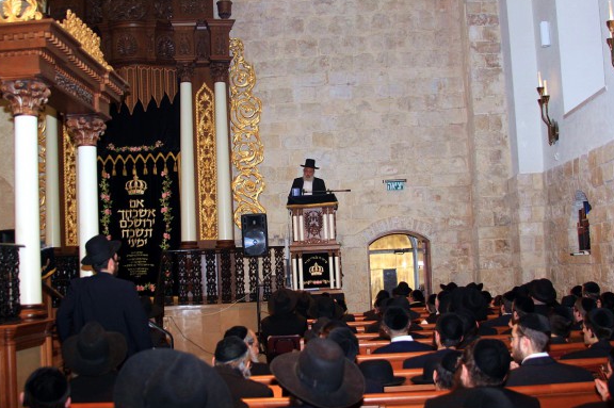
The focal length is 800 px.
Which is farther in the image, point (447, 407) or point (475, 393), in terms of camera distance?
point (447, 407)

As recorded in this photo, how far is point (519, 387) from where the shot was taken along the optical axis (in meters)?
4.45

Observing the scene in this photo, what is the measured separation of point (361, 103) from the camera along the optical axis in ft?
51.2

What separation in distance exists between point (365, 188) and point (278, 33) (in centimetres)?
346

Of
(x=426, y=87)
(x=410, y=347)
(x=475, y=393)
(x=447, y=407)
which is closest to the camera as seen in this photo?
(x=475, y=393)

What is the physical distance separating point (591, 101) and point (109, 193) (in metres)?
8.43

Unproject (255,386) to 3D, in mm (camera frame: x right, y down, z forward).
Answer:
(-304, 1070, 4726)

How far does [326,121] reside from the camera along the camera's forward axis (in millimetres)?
15588

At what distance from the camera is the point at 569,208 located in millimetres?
12846

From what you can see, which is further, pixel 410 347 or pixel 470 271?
pixel 470 271

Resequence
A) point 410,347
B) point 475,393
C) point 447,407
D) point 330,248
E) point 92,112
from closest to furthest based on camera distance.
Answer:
point 475,393, point 447,407, point 410,347, point 92,112, point 330,248

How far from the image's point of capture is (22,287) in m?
7.56

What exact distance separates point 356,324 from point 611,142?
437 centimetres

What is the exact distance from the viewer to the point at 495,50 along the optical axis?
49.4 feet

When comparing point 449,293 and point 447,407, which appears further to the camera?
point 449,293

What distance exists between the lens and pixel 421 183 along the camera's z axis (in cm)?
1550

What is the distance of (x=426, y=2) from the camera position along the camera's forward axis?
15.7 metres

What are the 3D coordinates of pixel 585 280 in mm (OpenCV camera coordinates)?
(4253, 1171, 12274)

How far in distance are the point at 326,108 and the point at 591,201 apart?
5.71 meters

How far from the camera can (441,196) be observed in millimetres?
15466

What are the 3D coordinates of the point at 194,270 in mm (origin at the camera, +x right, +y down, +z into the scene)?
(-1938, 1139, 13868)

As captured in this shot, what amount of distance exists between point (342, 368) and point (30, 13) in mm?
5789

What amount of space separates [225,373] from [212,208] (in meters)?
10.3
